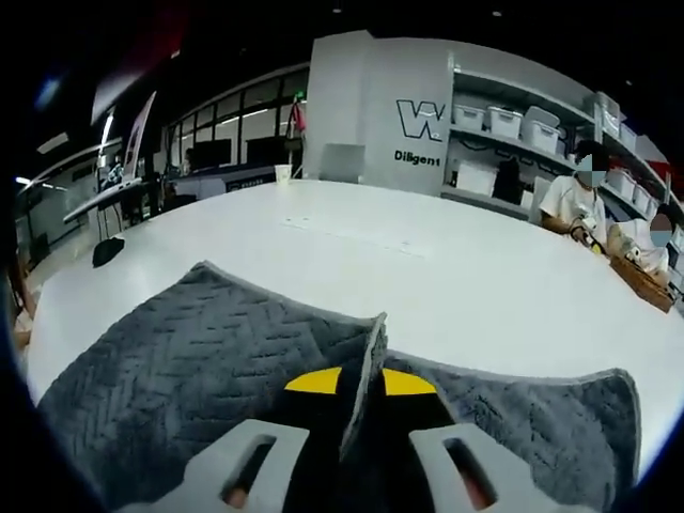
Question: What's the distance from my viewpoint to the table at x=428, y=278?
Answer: About 26.3 cm.

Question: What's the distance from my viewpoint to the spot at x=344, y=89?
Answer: About 194.3 cm.

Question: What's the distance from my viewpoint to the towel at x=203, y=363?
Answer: About 11.8 cm.

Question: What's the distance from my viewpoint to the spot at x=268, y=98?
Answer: About 295.7 cm.

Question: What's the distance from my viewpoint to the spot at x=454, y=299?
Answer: About 22.5 cm.

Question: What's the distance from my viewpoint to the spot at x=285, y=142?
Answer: About 225.0 cm.

